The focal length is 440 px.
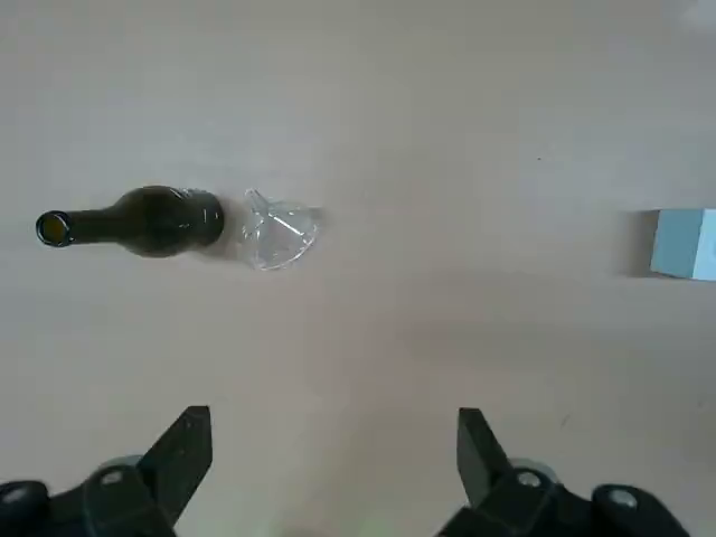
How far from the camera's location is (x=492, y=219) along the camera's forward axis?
62.4 centimetres

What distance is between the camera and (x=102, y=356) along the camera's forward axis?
66.1 centimetres

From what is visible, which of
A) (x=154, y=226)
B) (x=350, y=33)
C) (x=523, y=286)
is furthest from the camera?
(x=523, y=286)

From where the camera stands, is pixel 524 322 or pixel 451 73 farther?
pixel 524 322

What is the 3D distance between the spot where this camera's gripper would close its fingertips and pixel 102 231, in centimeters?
33.6

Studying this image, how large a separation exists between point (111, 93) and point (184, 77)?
0.349 ft

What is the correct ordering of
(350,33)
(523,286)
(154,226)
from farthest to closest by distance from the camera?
(523,286) → (350,33) → (154,226)

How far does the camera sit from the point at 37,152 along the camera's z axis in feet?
2.027

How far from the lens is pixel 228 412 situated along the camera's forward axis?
0.671 meters

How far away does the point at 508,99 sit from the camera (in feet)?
1.968

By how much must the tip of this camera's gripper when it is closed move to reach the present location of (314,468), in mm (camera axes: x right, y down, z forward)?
(-63, 255, 527)

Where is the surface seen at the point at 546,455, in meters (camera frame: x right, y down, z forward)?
(0.292, 0.284, 0.675)

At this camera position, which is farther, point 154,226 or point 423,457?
point 423,457

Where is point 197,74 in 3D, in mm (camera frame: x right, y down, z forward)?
(-226, -279, 600)

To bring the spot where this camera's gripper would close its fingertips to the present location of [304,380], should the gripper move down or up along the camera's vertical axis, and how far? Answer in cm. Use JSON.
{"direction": "down", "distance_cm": 11.1}

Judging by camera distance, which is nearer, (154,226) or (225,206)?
(154,226)

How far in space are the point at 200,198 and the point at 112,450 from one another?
438mm

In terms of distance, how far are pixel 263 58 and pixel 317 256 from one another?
0.933 ft

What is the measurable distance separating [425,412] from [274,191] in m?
0.401

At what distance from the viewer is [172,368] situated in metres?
0.662

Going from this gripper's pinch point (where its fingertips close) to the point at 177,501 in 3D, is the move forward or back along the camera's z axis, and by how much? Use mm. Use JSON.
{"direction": "back", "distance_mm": 35}

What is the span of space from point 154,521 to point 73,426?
755 millimetres

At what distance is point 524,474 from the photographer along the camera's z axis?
9.6 centimetres

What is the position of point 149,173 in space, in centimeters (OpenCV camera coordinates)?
(-30.3, -14.5, 62.0)

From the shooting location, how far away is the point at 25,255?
25.20 inches

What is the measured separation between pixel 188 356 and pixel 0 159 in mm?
389

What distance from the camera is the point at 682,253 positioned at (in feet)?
1.874
